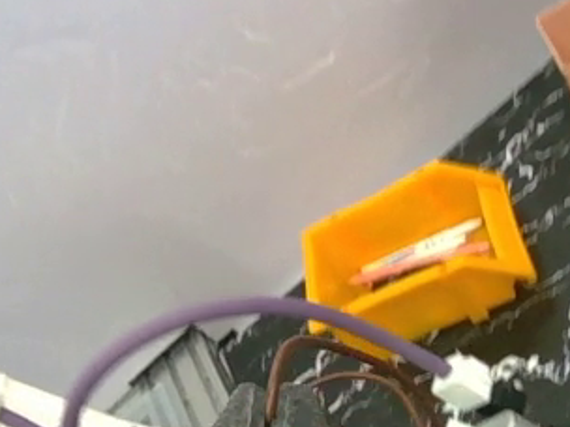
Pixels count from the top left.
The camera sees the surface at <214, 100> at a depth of 0.754 metres.
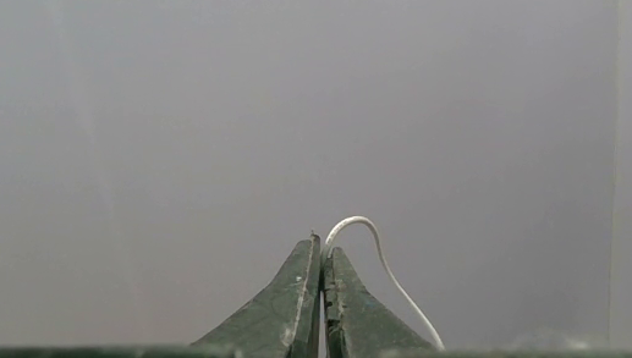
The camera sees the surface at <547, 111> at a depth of 0.844 metres.
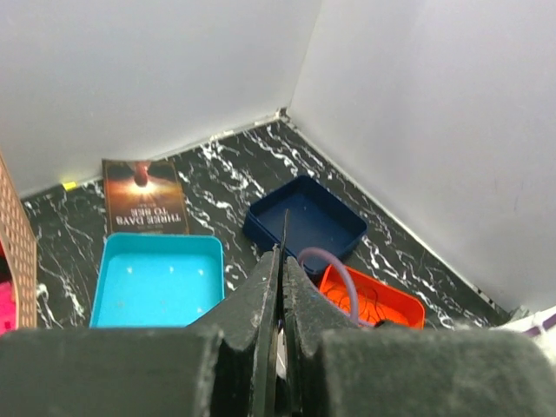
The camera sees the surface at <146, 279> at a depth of 0.624 metres.
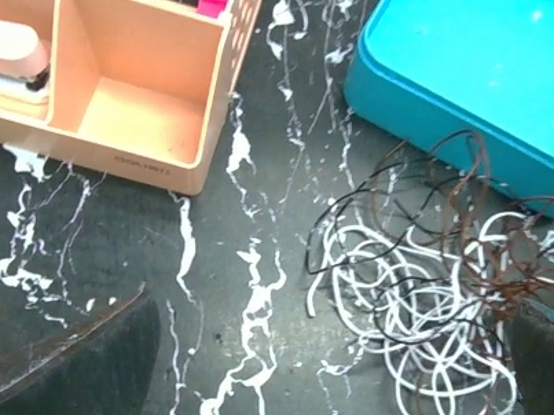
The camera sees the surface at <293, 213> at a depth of 0.372 metres.
